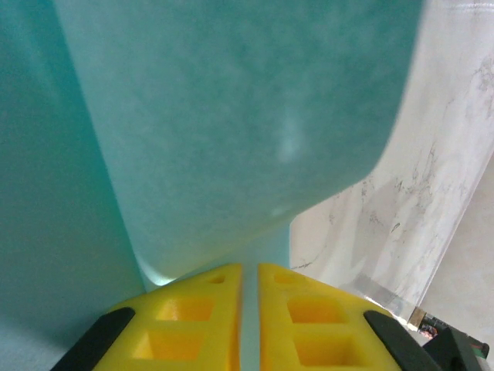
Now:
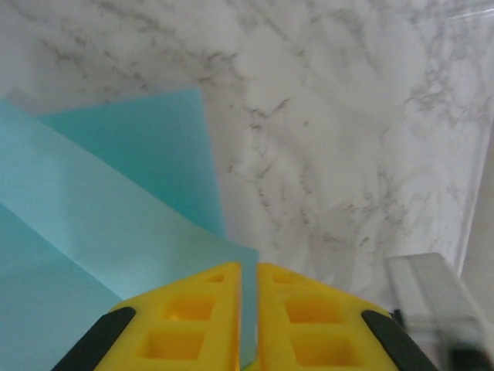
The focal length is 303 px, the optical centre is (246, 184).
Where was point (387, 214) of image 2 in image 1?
[419, 200]
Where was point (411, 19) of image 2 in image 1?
out of view
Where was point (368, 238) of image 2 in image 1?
[399, 224]
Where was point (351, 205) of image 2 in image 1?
[401, 182]
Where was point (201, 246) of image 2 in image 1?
[259, 203]
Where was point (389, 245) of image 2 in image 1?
[409, 234]
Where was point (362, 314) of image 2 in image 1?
on the gripper
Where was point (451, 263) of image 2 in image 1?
[435, 260]
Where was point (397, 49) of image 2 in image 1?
out of view
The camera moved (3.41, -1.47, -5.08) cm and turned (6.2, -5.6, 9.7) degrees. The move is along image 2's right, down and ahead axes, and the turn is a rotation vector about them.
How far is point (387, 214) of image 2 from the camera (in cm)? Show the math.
Match in image 1: (419, 200)
Lens distortion: small
Corrected for the turn = (419, 200) rotated by (-6.2, 5.6, -9.7) degrees = (465, 201)
Disparity in x = 465 - 387 = 78 px
Pixels from centre = 465 - 246 = 219 px
Depth = (focal length × move right - pixels from centre × move ahead) / disparity = (303 × 3.41 - 219 × (-5.08)) / 78 = (1033.23 - (-1112.52)) / 78 = 2145.75 / 78 = 27.5 cm
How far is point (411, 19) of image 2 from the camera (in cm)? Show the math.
Match in image 1: out of view, so can't triangulate
Depth ≈ 24.3 cm
